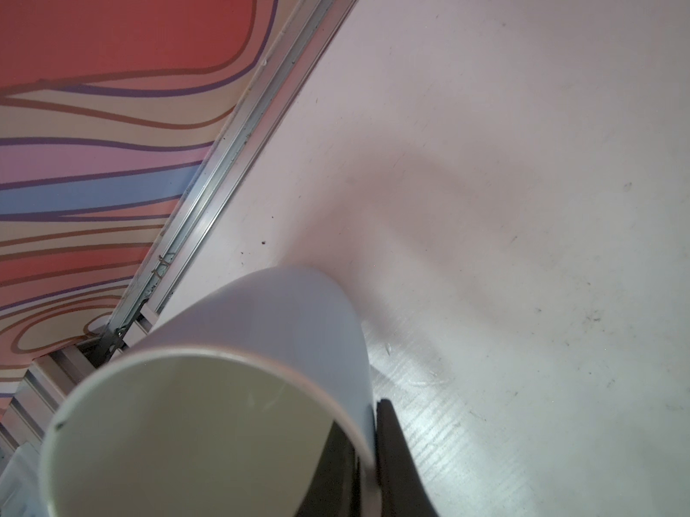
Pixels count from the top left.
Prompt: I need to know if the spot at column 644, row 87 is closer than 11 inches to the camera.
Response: Yes

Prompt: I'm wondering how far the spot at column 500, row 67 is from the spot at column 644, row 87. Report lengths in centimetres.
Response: 6.4

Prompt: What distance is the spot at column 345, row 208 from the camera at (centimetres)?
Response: 16.7

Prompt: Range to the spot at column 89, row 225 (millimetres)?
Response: 207

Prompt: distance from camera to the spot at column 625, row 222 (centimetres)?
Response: 13.0

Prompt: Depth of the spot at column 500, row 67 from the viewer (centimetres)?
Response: 13.9

